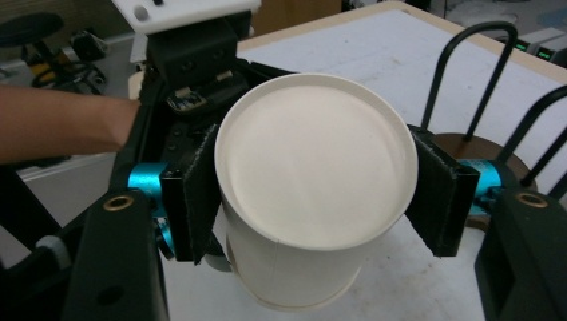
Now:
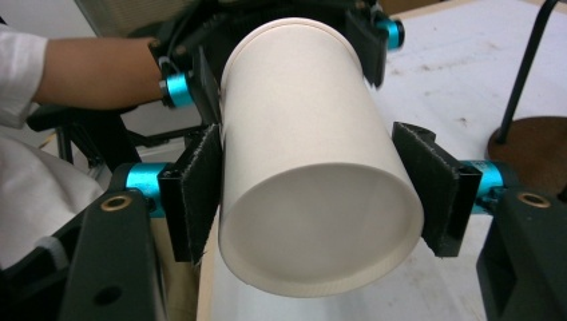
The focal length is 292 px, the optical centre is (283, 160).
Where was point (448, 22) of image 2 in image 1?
[356, 34]
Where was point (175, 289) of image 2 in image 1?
out of view
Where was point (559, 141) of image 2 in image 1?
[457, 157]
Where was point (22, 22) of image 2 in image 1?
out of view
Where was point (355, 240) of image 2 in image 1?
out of view
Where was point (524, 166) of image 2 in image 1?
hidden
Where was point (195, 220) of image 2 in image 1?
on the gripper
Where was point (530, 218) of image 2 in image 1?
on the gripper
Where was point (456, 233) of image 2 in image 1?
on the gripper
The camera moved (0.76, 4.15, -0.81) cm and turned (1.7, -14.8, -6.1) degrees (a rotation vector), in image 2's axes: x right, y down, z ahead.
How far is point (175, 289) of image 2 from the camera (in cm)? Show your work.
Match in image 1: out of view, so can't triangulate
Estimated depth ~ 29.2 cm
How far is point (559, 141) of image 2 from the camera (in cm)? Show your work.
Match in image 1: (457, 157)
Lens distortion: small
Without the rotation = (457, 157) rotated by (-1.7, 14.8, 6.1) degrees = (580, 193)
Parallax in y = 193 - 141 = 52 px
Pixels from centre = 193 - 160 = 33 px
Depth = (focal length * move down - pixels from centre * move ahead) / parallax = (292 * 4.15 - 33 * (-0.81)) / 52 = (1211.8 - (-26.73)) / 52 = 1238.53 / 52 = 23.8 cm
